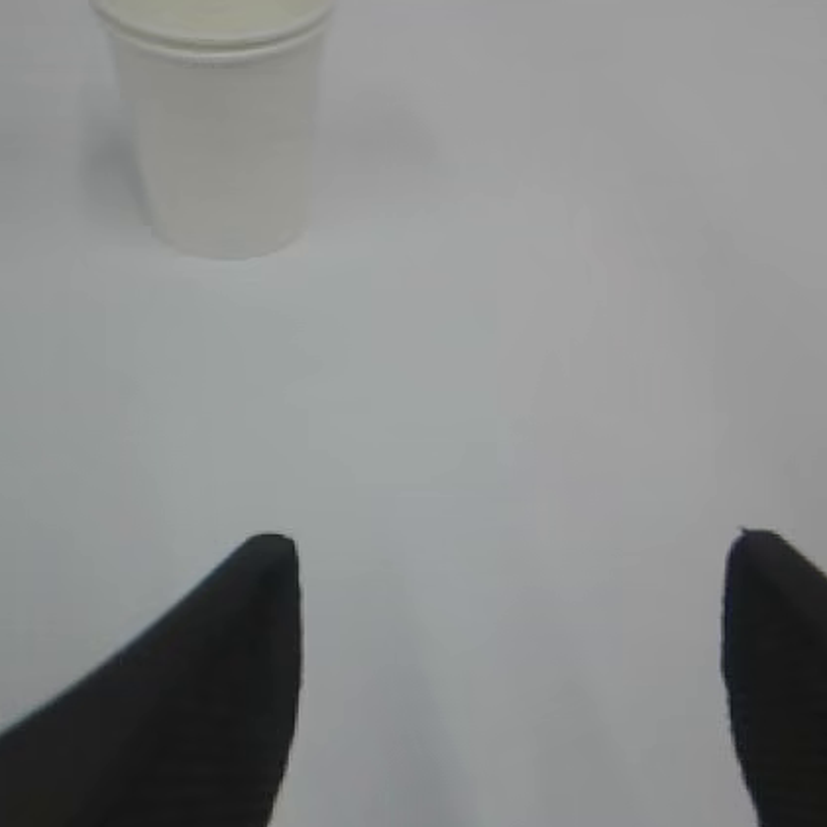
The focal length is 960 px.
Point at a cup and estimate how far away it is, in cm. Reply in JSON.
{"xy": [211, 14], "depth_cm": 32.4}
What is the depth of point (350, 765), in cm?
21.4
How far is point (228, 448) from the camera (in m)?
0.273
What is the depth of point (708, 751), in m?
0.227
